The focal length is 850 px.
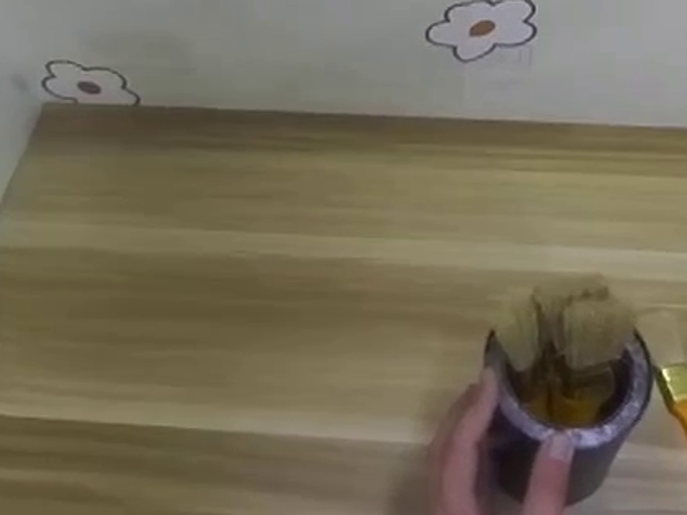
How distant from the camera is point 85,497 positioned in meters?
0.658

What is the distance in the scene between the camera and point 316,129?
31.28 inches

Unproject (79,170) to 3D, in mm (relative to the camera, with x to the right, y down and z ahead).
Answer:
(-242, -81, 797)

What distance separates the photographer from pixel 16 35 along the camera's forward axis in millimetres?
730

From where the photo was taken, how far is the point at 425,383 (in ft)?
2.226

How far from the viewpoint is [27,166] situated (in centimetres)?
80.6

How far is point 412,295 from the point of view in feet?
2.344

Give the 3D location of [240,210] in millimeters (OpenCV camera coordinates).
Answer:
(-91, -42, 760)

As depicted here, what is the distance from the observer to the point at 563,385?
530mm

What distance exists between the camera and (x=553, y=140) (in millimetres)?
769

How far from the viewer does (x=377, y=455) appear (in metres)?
0.654
